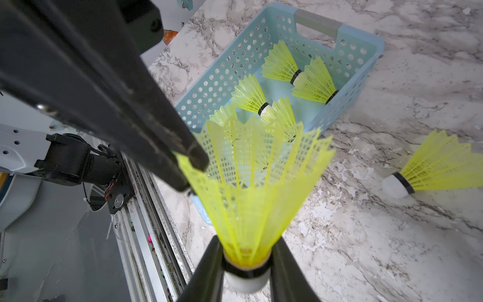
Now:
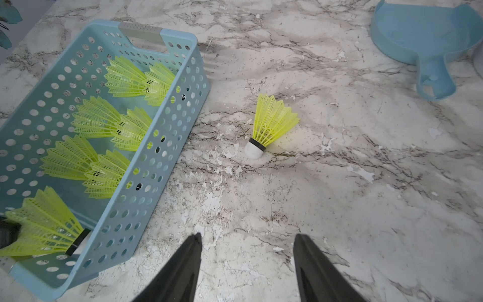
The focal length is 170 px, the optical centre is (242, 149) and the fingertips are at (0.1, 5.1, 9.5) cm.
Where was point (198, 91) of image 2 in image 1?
[350, 97]
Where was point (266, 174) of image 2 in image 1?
[399, 218]
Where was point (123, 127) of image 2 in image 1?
[265, 107]
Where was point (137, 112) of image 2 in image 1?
[285, 101]
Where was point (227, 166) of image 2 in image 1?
[351, 186]
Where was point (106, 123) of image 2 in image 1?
[253, 101]
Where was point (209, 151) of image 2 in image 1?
[335, 161]
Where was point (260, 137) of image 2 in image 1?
[410, 175]
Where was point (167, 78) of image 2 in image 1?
[322, 75]
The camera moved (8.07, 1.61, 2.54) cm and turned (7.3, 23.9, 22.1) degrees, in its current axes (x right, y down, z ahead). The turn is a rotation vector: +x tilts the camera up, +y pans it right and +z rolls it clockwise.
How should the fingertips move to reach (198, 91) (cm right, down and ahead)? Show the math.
In image 1: (350, 97)
Lens distortion: small
Without the rotation = (350, 97) rotated by (-7.3, -23.9, -22.1) degrees = (249, 106)
Parallax in x = 249 − 198 = 51 px
Pixels from centre = 249 − 242 = 7 px
Depth = (focal length × move right − pixels from centre × move ahead) / parallax = (170 × 8.07 − 7 × 2.54) / 51 = (1371.9 − 17.78) / 51 = 1354.12 / 51 = 26.6 cm
Right of the camera ≈ -7.0 cm
Down from the camera ≈ -8.5 cm
From the fingertips = (right, down, depth) − fingertips = (-7.0, -8.5, 26.6) − (0.1, 5.1, 9.5) = (-7.1, -13.6, 17.1) cm
Between the fingers? no
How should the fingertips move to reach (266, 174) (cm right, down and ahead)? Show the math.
In image 1: (399, 218)
Lens distortion: small
Without the rotation = (399, 218) rotated by (-7.3, -23.9, -22.1) degrees = (318, 184)
Parallax in x = 318 − 266 = 52 px
Pixels from centre = 318 − 242 = 76 px
Depth = (focal length × move right − pixels from centre × move ahead) / parallax = (170 × 8.07 − 76 × 2.54) / 52 = (1371.9 − 193.04) / 52 = 1178.86 / 52 = 22.7 cm
Right of the camera ≈ 3.3 cm
Down from the camera ≈ 3.0 cm
From the fingertips = (right, down, depth) − fingertips = (3.3, 3.0, 22.7) − (0.1, 5.1, 9.5) = (3.2, -2.1, 13.2) cm
Between the fingers? no
